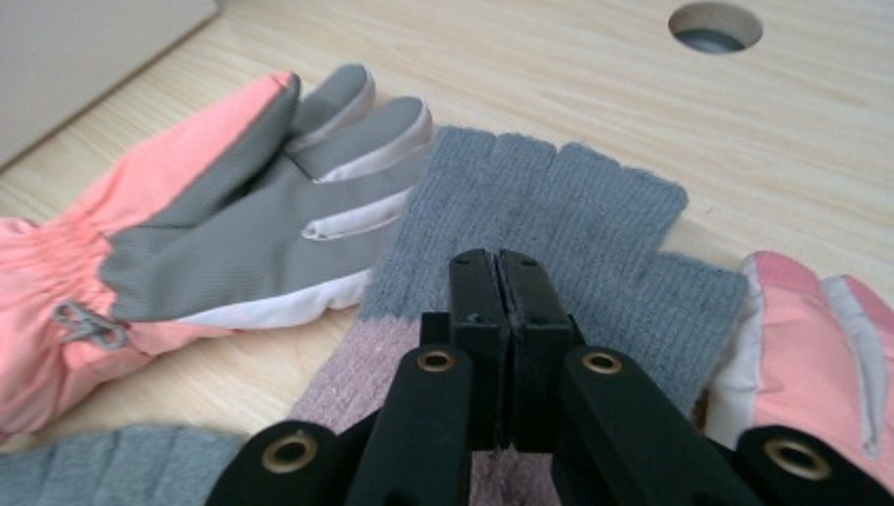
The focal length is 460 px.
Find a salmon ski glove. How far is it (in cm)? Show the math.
Location: (218, 241)
Edge pixels: (159, 134), (235, 327)
Size in the image = sqrt((235 - 159)**2 + (327 - 134)**2) = 207 px
Actual size ~ 8.7 cm
Distance = focal length * actual size / size in the image = 460 * 8.7 / 207 = 19.3 cm
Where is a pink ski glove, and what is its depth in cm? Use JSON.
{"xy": [806, 374], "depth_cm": 11.9}
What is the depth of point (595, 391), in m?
0.063
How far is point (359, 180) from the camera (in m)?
0.199
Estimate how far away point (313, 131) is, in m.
0.213
